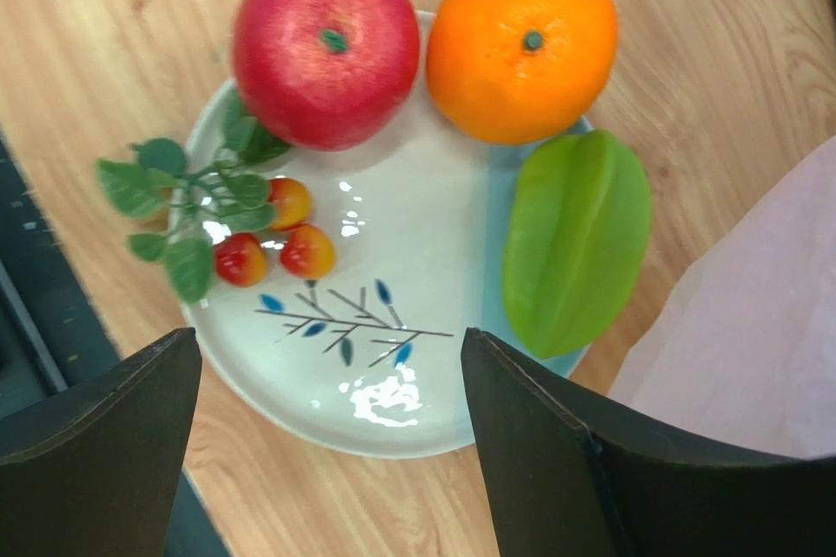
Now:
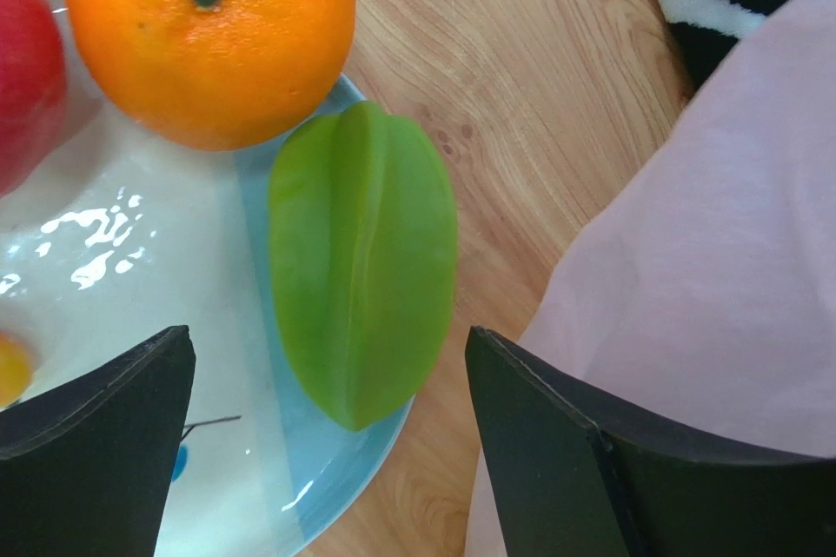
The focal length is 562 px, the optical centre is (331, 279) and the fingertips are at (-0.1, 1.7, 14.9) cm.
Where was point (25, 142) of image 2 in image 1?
[391, 113]
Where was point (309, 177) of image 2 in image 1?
[551, 174]
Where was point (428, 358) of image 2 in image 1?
[609, 316]
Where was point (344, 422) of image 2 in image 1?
[536, 351]
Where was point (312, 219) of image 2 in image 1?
[547, 203]
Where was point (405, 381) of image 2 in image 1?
[586, 330]
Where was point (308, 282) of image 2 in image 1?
[534, 247]
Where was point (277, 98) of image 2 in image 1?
[552, 114]
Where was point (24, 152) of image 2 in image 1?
[387, 119]
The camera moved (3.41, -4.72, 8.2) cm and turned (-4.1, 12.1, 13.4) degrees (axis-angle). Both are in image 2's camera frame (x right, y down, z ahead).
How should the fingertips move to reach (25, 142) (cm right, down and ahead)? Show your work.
In image 1: (391, 113)
Lens distortion: small
Corrected for the turn = (391, 113) rotated by (4.1, -12.1, -13.4) degrees = (227, 71)
Parallax in x = 227 - 25 = 202 px
Pixels from centre = 227 - 331 = -104 px
Depth = (focal length * move right - pixels from centre * move ahead) / parallax = (562 * 3.41 - (-104) * 8.2) / 202 = (1916.42 - (-852.8)) / 202 = 2769.22 / 202 = 13.7 cm
Right of the camera = (x - centre x) * depth / focal length = (25 - 331) * 13.7 / 562 = -7.5 cm
Down from the camera = (y - centre y) * depth / focal length = (142 - 279) * 13.7 / 562 = -3.3 cm
From the fingertips = (right, down, depth) - fingertips = (-7.5, -3.3, 13.7) - (-0.1, 1.7, 14.9) = (-7.4, -5.0, -1.2) cm
If I closed now, would that point be between the fingertips? no
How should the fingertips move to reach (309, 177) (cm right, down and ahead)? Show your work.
In image 1: (551, 174)
Lens distortion: small
Corrected for the turn = (551, 174) rotated by (4.1, -12.1, -13.4) degrees = (393, 105)
Parallax in x = 393 - 309 = 84 px
Pixels from centre = 393 - 331 = 62 px
Depth = (focal length * move right - pixels from centre * move ahead) / parallax = (562 * 3.41 - 62 * 8.2) / 84 = (1916.42 - 508.4) / 84 = 1408.02 / 84 = 16.8 cm
Right of the camera = (x - centre x) * depth / focal length = (309 - 331) * 16.8 / 562 = -0.7 cm
Down from the camera = (y - centre y) * depth / focal length = (177 - 279) * 16.8 / 562 = -3.0 cm
From the fingertips = (right, down, depth) - fingertips = (-0.7, -3.0, 16.8) - (-0.1, 1.7, 14.9) = (-0.6, -4.7, 1.9) cm
If I closed now, would that point be between the fingertips? no
